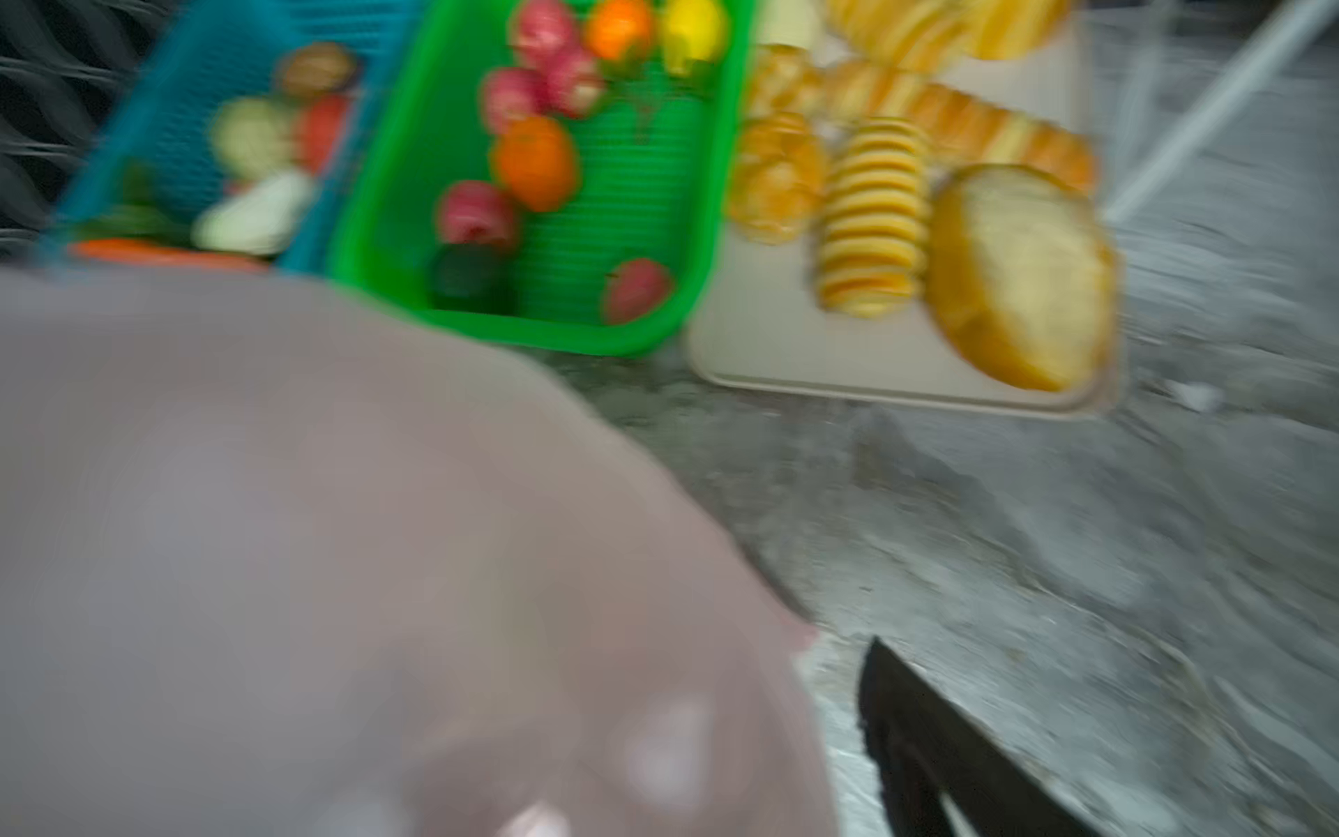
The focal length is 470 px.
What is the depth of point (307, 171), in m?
0.400
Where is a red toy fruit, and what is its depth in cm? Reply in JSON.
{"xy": [476, 210], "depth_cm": 36.9}
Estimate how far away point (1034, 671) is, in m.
0.261
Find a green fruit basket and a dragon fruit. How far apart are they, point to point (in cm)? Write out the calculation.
Green fruit basket: pixel (644, 207), depth ≈ 39.8 cm
Dragon fruit: pixel (541, 30), depth ≈ 41.5 cm
Gap across the image ≈ 17.9 cm
Depth gap = 41.5 - 39.8 = 1.7 cm
Straight-line distance = √(gap across the image² + depth gap²) = √(17.9² + 1.7²) = 18.0 cm
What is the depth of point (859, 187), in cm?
32.7
